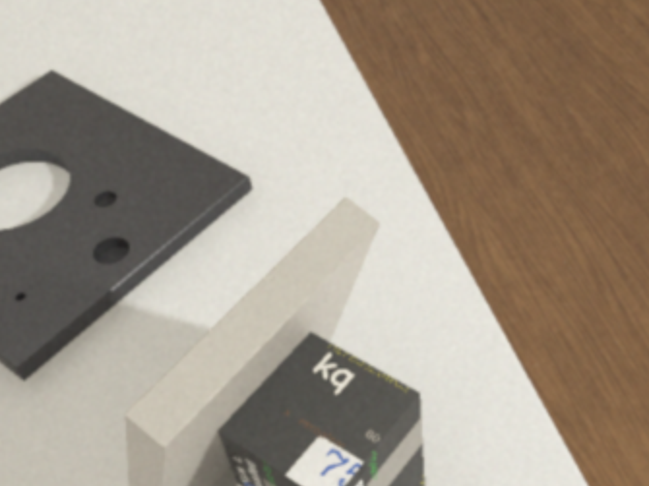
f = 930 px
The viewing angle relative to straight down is 44°.
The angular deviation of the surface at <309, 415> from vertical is 90°.
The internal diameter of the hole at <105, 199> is 1 cm.
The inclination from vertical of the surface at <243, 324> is 70°.
